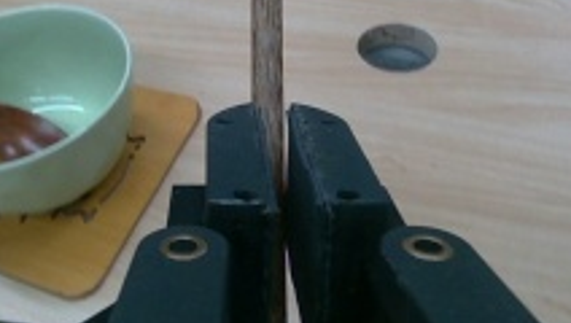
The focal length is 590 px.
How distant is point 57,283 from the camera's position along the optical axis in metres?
0.27

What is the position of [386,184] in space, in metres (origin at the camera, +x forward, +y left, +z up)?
(0.310, -0.051, -0.011)

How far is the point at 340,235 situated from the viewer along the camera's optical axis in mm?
79

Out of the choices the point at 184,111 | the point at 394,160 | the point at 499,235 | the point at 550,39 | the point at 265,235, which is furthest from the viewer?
the point at 550,39

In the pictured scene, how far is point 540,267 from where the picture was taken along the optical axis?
0.912 ft

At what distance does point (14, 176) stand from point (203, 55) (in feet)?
0.57

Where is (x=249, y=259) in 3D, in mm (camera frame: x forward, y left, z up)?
(80, 5, -13)

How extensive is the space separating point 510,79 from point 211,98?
0.18 metres

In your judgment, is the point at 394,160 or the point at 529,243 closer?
the point at 529,243

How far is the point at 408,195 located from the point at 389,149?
0.104 ft

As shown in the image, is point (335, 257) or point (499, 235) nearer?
point (335, 257)

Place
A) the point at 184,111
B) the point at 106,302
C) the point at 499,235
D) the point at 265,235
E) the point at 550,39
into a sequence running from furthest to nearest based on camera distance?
1. the point at 550,39
2. the point at 184,111
3. the point at 499,235
4. the point at 106,302
5. the point at 265,235

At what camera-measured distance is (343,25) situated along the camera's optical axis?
0.40 meters

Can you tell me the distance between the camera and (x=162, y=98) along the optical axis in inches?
13.88

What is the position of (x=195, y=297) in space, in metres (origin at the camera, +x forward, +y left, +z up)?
(0.063, 0.010, -0.014)

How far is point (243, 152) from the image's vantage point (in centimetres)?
9.0

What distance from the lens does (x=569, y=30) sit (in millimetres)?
387

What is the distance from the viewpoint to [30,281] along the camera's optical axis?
272mm

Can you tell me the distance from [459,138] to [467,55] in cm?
7.3

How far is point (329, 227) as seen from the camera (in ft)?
0.26

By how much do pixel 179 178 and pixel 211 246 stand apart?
0.809ft

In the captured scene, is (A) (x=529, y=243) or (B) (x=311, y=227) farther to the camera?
(A) (x=529, y=243)

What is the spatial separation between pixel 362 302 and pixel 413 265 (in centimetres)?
1.5
